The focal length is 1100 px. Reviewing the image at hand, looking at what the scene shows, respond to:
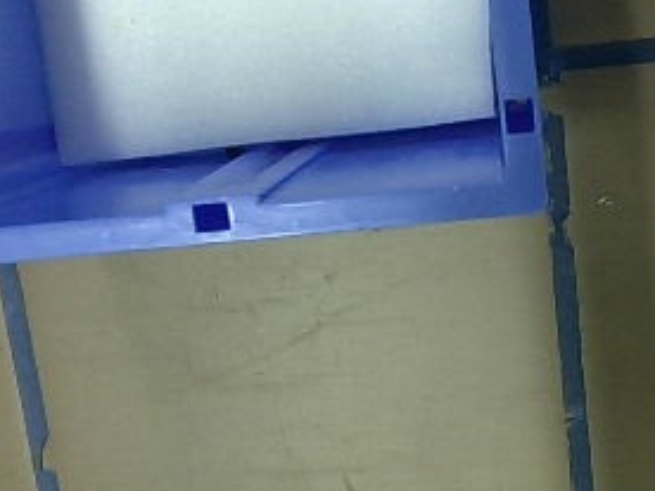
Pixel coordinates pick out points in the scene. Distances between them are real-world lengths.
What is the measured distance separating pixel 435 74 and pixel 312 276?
0.111 metres

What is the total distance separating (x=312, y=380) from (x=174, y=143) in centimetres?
12.3

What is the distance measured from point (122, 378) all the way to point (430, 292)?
5.67 inches

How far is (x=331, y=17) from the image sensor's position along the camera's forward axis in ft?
1.405

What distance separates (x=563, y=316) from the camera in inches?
18.48

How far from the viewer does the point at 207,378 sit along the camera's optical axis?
50.3cm

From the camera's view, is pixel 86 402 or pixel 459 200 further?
pixel 86 402

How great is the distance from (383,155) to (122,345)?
166 millimetres

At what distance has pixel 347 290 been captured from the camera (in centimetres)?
48.4

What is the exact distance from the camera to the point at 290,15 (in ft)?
1.413

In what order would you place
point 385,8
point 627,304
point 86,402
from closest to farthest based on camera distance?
point 385,8
point 627,304
point 86,402

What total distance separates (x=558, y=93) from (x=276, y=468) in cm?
21.1

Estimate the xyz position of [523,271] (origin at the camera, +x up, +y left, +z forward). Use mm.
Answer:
(-11, -84, 468)

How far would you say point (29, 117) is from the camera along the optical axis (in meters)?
0.434

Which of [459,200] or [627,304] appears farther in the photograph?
[627,304]

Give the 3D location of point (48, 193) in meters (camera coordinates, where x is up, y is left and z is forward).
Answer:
(0.019, 0.099, 0.419)

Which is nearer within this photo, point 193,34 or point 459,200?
point 459,200

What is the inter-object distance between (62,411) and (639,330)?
0.261 m

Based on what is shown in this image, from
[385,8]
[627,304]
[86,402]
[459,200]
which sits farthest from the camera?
[86,402]

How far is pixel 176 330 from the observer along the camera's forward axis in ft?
1.643

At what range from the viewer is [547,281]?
0.467 meters

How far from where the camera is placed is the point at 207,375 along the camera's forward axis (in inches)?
19.80

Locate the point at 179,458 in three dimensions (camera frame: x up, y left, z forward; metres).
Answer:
(-0.097, 0.066, 0.514)
